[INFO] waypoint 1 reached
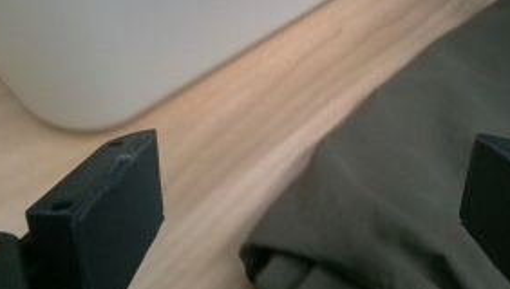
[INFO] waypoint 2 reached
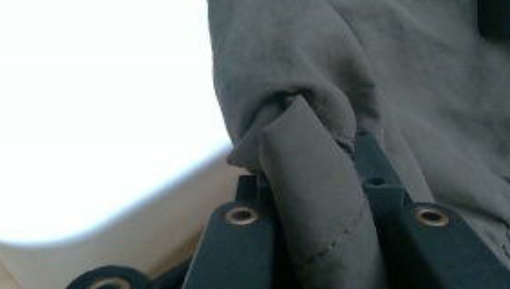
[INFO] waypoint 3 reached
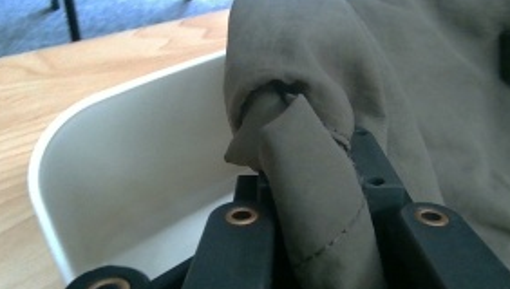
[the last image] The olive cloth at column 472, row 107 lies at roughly 184 mm from the camera.
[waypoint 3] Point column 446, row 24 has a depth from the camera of 188 mm.
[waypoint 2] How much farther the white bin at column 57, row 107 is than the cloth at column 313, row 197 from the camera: 236 mm.
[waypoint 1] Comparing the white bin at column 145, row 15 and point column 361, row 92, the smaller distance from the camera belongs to the white bin at column 145, row 15.
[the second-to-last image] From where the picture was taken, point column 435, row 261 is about 60 mm away.
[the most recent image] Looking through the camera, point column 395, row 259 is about 71 mm away.
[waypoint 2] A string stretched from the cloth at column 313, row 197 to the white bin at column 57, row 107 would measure 289 mm.
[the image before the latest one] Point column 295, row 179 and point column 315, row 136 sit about 11 mm from each other.
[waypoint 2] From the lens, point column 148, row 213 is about 180 mm away.
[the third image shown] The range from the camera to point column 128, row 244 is 215 mm.
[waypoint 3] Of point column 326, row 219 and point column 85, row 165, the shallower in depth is point column 326, row 219.
